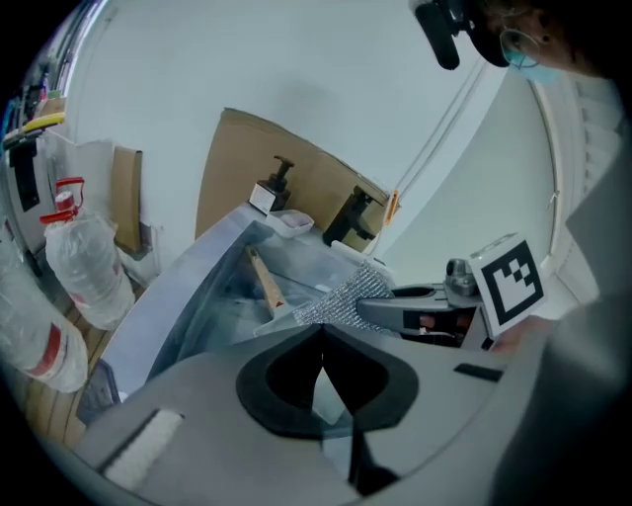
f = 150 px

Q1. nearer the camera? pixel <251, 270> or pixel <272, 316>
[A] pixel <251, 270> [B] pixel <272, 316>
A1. [B]

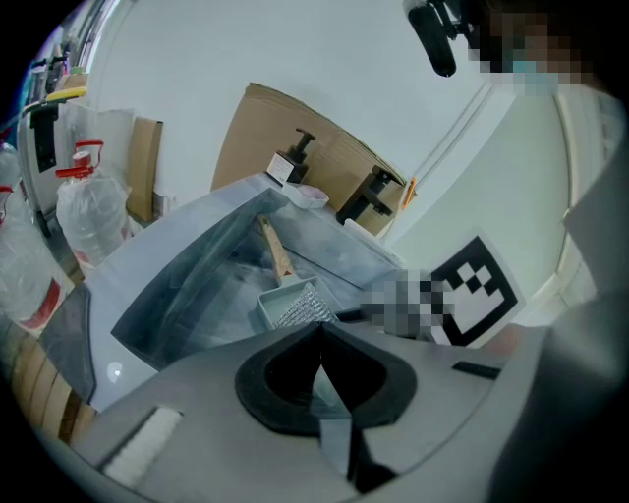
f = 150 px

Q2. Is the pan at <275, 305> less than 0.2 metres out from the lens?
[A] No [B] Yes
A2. [A]

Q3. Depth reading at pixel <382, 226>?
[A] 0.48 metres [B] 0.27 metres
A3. [A]

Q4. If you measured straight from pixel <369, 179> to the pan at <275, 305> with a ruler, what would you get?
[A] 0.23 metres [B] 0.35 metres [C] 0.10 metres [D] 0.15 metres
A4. [B]

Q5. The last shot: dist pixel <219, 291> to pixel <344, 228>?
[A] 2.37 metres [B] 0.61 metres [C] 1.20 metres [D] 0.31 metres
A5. [D]

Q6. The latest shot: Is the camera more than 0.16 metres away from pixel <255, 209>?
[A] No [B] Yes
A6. [B]

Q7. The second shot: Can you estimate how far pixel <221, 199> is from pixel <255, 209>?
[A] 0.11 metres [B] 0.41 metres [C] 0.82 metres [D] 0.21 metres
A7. [A]

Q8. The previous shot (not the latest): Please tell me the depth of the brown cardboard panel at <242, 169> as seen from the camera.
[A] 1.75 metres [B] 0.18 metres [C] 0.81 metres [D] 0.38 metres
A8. [D]

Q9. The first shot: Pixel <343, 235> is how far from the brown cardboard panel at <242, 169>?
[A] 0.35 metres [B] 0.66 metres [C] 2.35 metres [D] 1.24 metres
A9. [A]

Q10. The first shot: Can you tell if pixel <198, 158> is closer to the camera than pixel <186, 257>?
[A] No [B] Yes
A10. [A]

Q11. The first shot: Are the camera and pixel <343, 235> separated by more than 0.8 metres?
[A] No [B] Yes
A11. [A]

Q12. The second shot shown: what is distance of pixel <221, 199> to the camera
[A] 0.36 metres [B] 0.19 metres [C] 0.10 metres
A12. [B]

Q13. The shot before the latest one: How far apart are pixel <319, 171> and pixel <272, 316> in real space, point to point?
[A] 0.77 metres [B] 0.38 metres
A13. [B]

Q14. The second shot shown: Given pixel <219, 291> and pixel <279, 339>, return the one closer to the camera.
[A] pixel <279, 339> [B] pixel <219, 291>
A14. [A]

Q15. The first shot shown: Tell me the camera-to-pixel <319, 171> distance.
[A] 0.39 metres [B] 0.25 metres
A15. [A]

